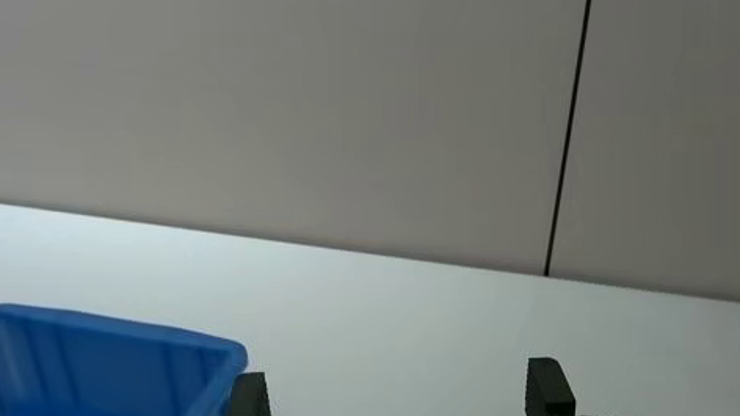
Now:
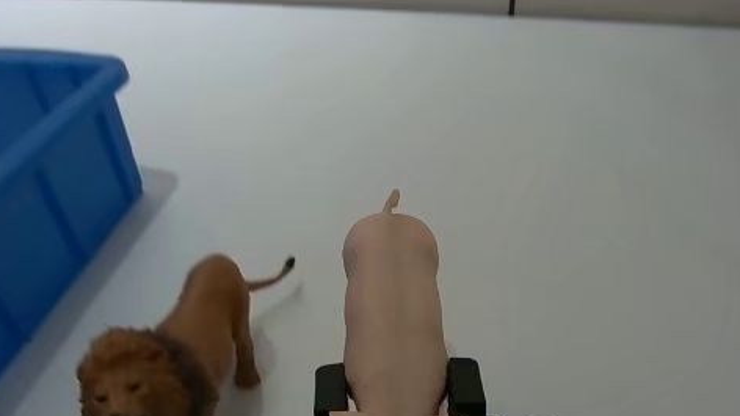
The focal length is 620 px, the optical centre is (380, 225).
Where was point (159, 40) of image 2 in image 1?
[244, 282]
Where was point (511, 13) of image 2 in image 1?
[547, 273]
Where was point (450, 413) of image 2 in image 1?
out of view
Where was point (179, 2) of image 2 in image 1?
[259, 243]
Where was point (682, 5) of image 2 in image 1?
[696, 276]
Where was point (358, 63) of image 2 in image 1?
[419, 321]
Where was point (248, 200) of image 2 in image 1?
out of view
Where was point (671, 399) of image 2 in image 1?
out of view
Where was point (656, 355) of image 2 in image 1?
out of view
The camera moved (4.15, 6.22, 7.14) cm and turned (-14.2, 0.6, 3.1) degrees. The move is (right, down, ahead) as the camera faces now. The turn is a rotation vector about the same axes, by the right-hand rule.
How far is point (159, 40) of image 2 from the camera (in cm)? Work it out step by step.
Same point in image 1: (244, 282)
Lens distortion: small
With the camera's turn undone = (244, 282) rotated by (14.2, -0.6, -3.1) degrees = (235, 135)
Shift in y = 135 - 40 = 95 px
Pixels from centre = 135 - 225 = -90 px
Depth = (focal length · move down - pixels from centre · move ahead) / shift = (620 · 6.22 - (-90) · 7.14) / 95 = (3856.4 - (-642.6)) / 95 = 4499 / 95 = 47.4 cm
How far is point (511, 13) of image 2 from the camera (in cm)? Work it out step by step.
Same point in image 1: (547, 273)
Lens distortion: small
With the camera's turn undone = (547, 273) rotated by (14.2, -0.6, -3.1) degrees = (540, 109)
Shift in y = 109 - 13 = 96 px
Pixels from centre = 109 - 225 = -116 px
Depth = (focal length · move down - pixels from centre · move ahead) / shift = (620 · 6.22 - (-116) · 7.14) / 96 = (3856.4 - (-828.24)) / 96 = 4684.64 / 96 = 48.8 cm
